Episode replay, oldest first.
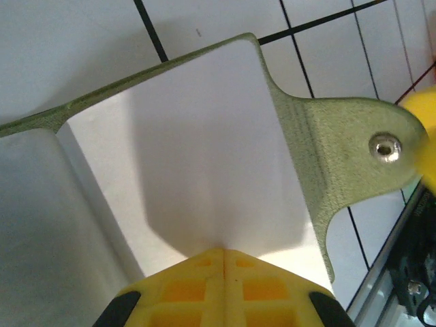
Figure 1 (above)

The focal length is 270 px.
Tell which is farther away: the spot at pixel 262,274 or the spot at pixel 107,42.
The spot at pixel 107,42
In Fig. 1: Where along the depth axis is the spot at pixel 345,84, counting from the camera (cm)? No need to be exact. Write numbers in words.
Twenty-two centimetres
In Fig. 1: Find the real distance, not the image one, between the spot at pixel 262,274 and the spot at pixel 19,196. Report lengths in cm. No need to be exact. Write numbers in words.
Seven centimetres
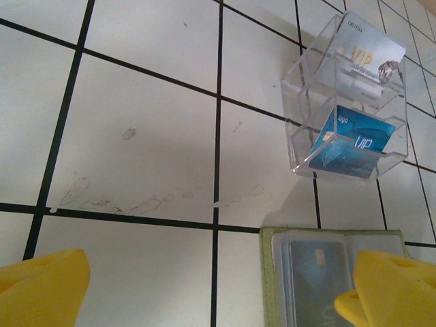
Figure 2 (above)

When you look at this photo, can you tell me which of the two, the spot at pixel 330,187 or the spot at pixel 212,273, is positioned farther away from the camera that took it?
The spot at pixel 330,187
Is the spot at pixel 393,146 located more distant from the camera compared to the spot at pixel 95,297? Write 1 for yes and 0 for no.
1
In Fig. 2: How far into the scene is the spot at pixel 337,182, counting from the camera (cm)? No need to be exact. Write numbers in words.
Twenty-five centimetres
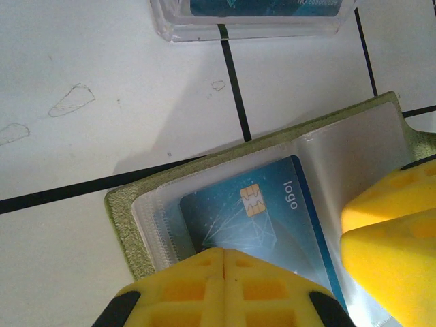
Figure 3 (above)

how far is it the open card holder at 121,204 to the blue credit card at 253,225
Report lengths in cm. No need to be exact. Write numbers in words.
Five centimetres
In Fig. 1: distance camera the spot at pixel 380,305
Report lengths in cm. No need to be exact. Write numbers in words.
Twenty-three centimetres
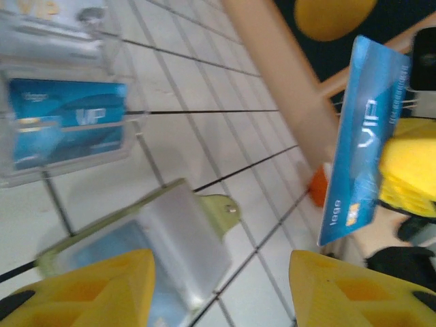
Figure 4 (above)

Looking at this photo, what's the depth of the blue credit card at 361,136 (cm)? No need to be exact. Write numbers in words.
Twelve centimetres
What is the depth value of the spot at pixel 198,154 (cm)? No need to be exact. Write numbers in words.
Thirty-four centimetres
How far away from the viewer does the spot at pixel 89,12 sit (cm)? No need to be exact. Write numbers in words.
Twenty centimetres
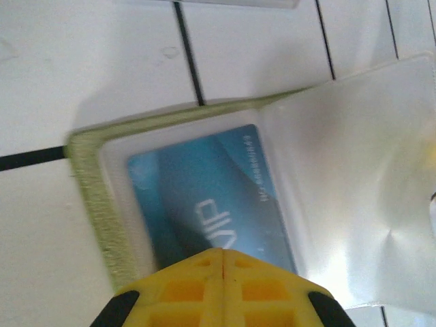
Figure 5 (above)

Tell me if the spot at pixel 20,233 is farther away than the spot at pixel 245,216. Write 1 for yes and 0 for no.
0
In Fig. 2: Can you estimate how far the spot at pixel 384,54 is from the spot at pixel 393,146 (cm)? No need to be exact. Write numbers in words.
Eight centimetres
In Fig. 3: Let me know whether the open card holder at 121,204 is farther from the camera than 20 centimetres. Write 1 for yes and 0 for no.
0
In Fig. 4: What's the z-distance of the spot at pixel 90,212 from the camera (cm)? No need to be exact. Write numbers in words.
Twenty centimetres
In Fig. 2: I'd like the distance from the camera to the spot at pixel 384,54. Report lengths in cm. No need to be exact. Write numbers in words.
Twenty-four centimetres
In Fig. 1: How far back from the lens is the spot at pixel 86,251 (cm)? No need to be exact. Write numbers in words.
Nine centimetres
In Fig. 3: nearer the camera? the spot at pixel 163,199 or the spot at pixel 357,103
The spot at pixel 163,199
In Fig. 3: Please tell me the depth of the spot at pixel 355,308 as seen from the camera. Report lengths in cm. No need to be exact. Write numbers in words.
Twelve centimetres
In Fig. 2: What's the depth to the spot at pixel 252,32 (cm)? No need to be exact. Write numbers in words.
Twenty-five centimetres
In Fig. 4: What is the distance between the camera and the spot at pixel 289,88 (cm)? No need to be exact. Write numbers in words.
Seventy-one centimetres
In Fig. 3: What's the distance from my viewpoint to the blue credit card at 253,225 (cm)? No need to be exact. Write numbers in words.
Ten centimetres
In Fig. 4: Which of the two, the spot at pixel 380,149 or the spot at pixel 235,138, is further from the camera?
The spot at pixel 235,138
